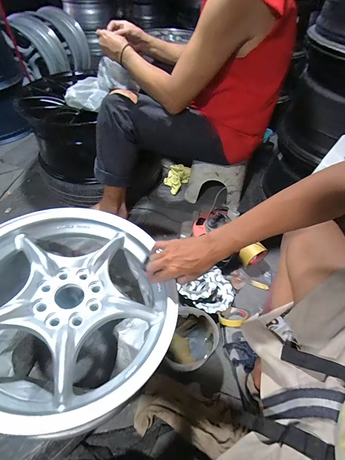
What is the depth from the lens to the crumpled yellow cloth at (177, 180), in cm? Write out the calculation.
Edge pixels: (187, 167), (173, 195)
Real span across the view ≈ 14.9 cm
Apparent span = √((187 − 173)² + (195 − 167)²) = 31 px
Focal length ≈ 250 px
Distance = focal length × real span / apparent span = 250 × 14.9 / 31 = 120.2 cm
